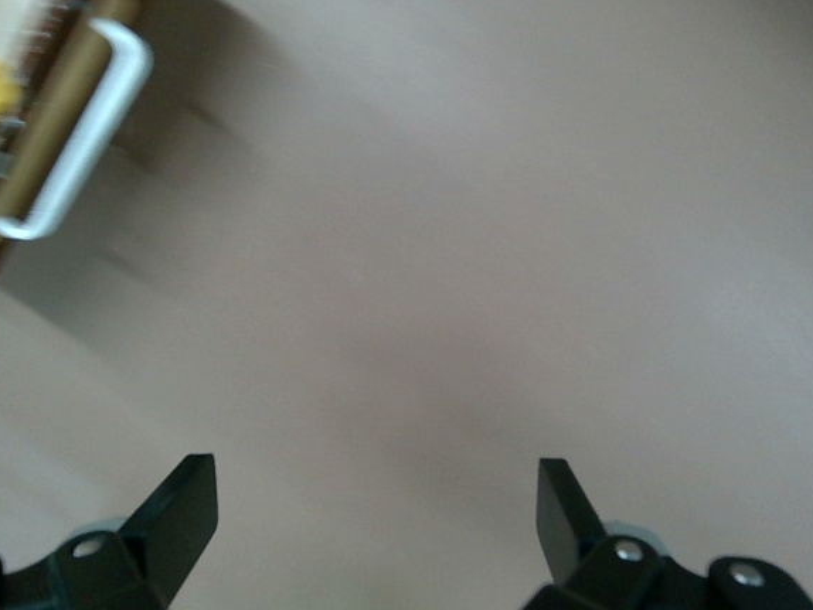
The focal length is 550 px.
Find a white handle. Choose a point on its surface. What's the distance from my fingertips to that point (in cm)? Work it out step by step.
Where the fingertips would meet: pixel (382, 471), depth ≈ 16.4 cm
White handle: pixel (126, 72), depth ≈ 35.3 cm
Forward = object depth - fingertip depth = 35.3 - 16.4 = 18.9 cm
Right of the fingertips ≈ -17.9 cm
Down from the fingertips ≈ -19.0 cm
Distance = √(forward² + right² + down²) = √(18.9² + (-17.9)² + (-19.0)²) = 32.2 cm
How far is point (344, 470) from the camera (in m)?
0.55
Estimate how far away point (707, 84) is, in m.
0.47
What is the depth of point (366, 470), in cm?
54.4
